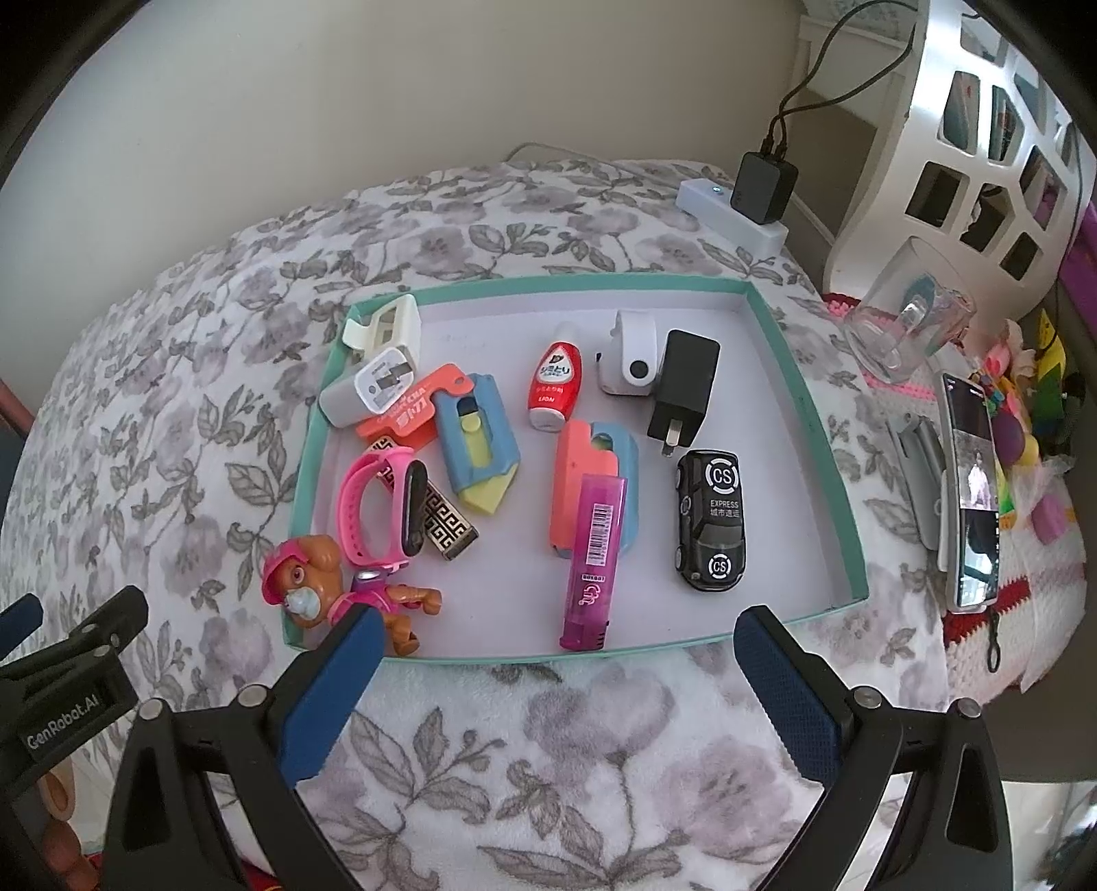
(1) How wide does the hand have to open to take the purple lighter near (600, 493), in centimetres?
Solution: 2.0 cm
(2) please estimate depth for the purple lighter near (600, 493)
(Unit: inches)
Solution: 7.0 in
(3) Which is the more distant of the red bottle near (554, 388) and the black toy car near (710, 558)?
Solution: the red bottle
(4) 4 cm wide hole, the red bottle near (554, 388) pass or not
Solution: yes
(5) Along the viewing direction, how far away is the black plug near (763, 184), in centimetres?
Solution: 26.9 cm
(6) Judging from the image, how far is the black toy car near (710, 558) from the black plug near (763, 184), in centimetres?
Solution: 32.9 cm
